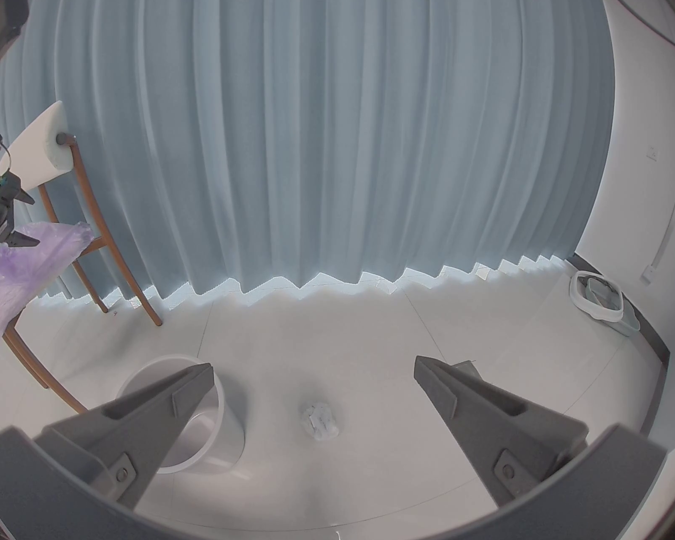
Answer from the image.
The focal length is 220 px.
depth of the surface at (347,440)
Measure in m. I'd estimate 0.451 metres.
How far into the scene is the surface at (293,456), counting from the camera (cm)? Maybe 41.1 centimetres.
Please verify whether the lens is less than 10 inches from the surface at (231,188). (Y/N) N.
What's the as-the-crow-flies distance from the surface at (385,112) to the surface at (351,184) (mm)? About 256 millimetres apart.
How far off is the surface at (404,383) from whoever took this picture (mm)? That's 579 millimetres.
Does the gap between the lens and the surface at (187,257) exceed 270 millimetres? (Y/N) Y.
